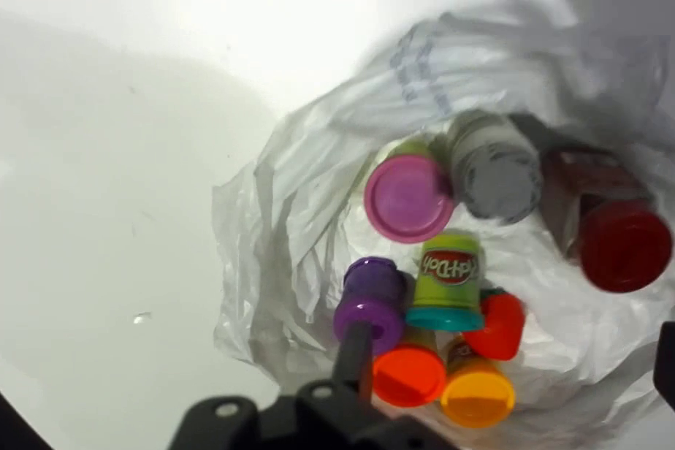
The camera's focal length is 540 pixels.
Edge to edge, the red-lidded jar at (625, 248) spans 5.1 cm.
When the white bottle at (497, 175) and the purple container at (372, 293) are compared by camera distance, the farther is the purple container.
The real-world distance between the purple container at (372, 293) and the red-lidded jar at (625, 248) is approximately 15.4 cm.
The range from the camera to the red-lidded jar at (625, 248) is 25.1 cm.
